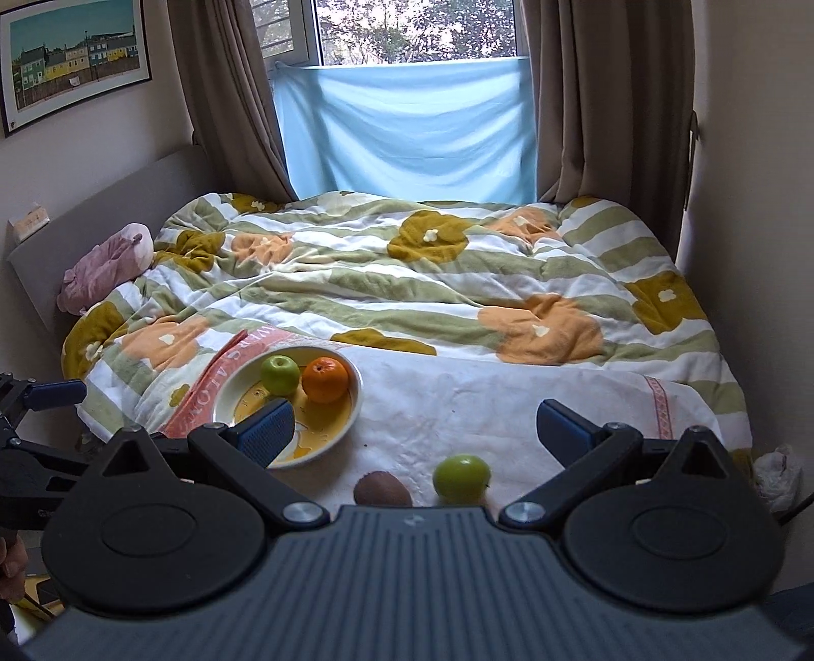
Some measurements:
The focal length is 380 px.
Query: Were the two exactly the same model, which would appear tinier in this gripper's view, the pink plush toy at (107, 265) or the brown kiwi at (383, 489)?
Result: the pink plush toy
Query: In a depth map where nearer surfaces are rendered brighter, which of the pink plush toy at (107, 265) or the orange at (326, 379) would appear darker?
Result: the pink plush toy
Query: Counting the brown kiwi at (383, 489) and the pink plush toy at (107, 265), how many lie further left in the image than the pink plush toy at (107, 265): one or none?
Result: none
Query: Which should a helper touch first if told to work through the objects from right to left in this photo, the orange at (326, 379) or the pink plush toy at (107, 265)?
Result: the orange
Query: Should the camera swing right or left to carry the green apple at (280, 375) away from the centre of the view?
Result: right
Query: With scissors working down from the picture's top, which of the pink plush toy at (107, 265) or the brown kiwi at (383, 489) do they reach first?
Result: the pink plush toy
